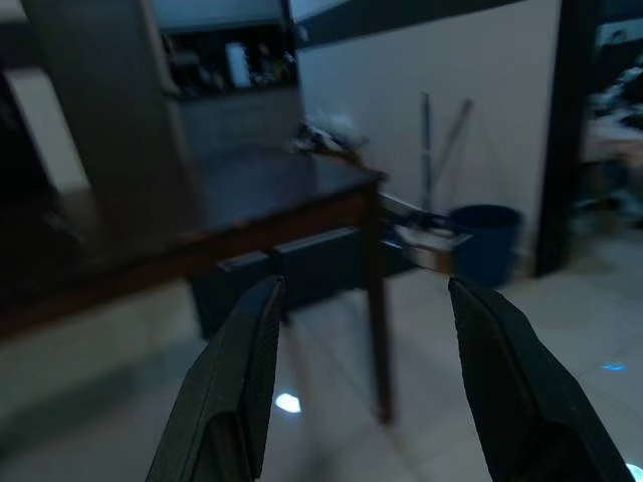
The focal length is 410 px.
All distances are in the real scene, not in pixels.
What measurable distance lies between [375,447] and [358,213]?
573 millimetres

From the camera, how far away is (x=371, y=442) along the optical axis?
96.7 centimetres

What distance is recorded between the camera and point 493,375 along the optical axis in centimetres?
8.2

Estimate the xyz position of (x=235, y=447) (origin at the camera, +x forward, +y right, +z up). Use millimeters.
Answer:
(70, -14, -36)

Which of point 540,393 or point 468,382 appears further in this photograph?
point 468,382

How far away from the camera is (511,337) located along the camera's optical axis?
0.08 meters

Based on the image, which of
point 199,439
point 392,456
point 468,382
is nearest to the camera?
point 199,439

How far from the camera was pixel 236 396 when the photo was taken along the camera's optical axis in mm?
70

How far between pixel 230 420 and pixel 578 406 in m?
0.06

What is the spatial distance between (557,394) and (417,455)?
39.04 inches

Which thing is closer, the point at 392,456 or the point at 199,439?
the point at 199,439

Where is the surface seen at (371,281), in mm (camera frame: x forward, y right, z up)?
(838, 105, -94)

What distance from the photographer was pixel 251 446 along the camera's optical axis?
0.241ft

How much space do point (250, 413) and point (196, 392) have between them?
1.1 cm

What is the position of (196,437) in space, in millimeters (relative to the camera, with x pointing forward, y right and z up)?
(63, -19, -31)

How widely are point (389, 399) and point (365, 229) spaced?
17.58 inches

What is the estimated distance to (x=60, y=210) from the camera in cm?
85.3

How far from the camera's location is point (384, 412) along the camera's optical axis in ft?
3.23

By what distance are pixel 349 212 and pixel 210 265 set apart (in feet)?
0.88

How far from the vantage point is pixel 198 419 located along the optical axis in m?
0.07

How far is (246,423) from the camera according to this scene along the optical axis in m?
0.07

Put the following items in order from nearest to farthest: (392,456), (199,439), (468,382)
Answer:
(199,439) → (468,382) → (392,456)
